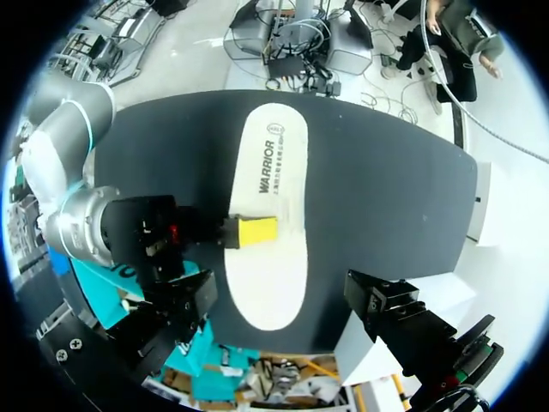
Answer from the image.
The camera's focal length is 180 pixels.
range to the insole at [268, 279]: 17.5cm
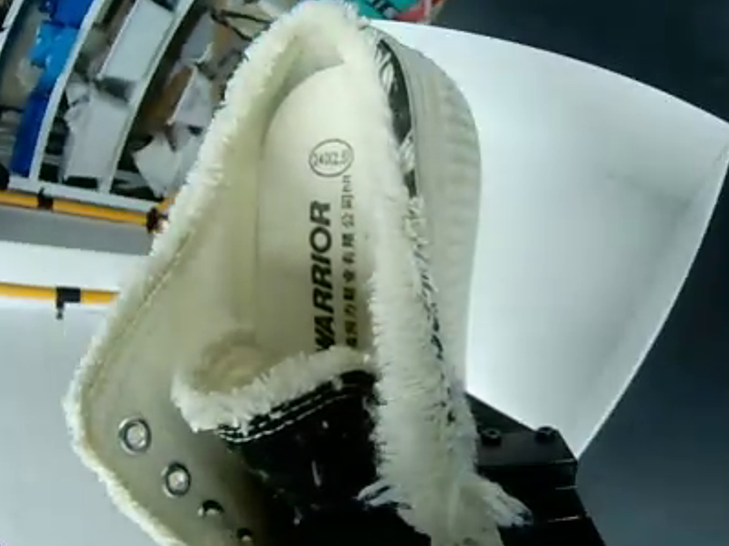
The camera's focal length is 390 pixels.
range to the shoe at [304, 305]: 10.3cm
